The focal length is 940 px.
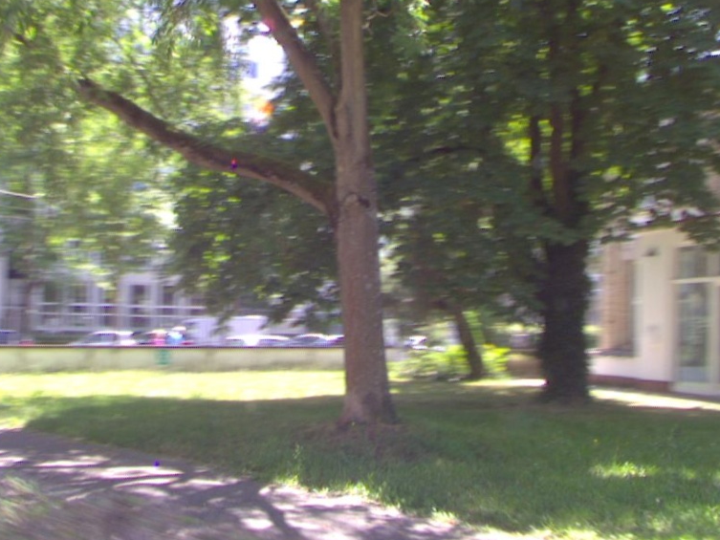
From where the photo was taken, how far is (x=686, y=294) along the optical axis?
24.3 metres

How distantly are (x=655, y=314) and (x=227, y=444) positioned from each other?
53.7 feet

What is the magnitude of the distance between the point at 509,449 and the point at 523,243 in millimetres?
5103

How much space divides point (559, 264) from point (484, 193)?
125 inches

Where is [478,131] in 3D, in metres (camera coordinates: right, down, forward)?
(1.73, -2.02, 15.03)

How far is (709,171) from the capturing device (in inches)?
625

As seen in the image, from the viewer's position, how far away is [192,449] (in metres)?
9.14

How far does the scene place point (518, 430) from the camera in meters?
11.5

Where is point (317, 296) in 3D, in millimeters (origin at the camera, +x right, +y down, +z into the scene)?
(-652, 389, 14036)

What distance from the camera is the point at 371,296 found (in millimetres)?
10236

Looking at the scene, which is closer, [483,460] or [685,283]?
[483,460]

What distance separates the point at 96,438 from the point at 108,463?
1822mm

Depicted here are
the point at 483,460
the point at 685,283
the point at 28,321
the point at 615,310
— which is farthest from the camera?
the point at 28,321

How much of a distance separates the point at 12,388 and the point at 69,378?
3453 millimetres

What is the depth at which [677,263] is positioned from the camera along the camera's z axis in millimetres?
23111

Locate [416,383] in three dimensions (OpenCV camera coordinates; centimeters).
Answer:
(128, 265, 2319)

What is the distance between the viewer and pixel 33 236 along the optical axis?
42010 mm

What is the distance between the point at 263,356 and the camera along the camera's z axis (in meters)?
27.0

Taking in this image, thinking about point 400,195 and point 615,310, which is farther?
point 615,310

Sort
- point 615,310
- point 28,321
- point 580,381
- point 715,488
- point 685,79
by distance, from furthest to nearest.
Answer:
point 28,321
point 615,310
point 580,381
point 685,79
point 715,488

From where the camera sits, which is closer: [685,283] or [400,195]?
[400,195]

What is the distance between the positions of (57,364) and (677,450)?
1587 centimetres

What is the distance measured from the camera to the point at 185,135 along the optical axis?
1121 cm
